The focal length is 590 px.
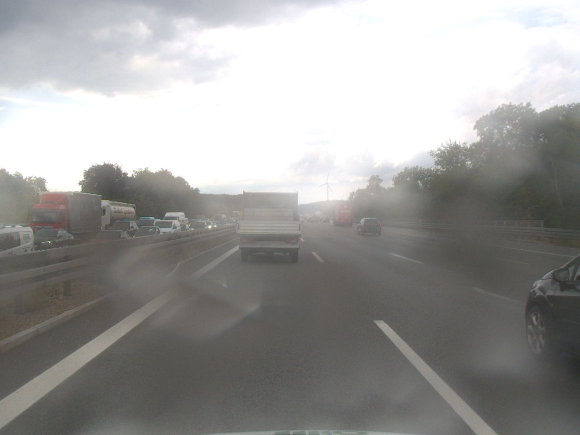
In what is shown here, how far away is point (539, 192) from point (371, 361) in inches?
2817

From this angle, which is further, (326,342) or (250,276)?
(250,276)

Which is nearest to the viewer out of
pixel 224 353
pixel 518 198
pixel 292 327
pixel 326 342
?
pixel 224 353

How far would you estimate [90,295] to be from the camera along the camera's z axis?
423 inches

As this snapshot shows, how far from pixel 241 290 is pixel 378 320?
4144mm

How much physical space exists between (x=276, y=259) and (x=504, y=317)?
1282 cm

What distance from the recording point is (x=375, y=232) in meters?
52.0

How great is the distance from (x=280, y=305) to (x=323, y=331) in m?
2.45

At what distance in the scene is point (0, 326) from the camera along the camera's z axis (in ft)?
25.7

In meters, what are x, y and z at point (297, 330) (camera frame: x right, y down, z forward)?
(0.10, 1.47, 8.02)

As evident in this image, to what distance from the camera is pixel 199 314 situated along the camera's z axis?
9.20m

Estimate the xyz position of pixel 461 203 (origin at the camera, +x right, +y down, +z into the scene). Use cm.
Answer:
(2127, -169, 7272)

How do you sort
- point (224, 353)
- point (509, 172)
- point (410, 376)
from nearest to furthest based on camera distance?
point (410, 376)
point (224, 353)
point (509, 172)

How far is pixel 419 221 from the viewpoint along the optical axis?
75586mm

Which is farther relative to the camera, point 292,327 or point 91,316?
point 91,316

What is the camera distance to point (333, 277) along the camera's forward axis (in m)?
15.0

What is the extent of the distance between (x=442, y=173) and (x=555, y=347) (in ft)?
245

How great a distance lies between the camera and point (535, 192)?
7030 centimetres

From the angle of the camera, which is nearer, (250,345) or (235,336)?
(250,345)

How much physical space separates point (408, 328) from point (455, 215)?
6563 cm

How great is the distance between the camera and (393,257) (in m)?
22.8

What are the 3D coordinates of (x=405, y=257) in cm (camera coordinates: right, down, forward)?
(454, 150, 2300)

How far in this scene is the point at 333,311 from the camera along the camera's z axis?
9.52 metres
